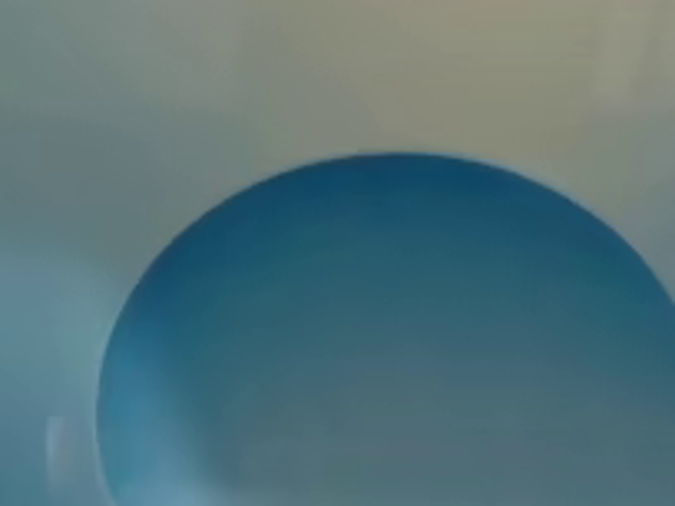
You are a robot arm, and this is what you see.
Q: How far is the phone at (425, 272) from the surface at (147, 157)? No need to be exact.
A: Around 2 centimeters.
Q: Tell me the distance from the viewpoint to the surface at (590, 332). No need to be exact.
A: Around 8 centimeters.
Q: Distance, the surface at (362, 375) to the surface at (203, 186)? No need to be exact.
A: Around 2 centimeters.
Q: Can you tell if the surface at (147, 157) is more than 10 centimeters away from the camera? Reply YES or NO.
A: NO.
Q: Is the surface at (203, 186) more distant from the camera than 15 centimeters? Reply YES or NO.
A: NO.
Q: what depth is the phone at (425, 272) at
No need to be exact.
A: Around 8 centimeters.
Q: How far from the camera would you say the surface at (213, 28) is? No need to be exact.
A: Around 7 centimeters.
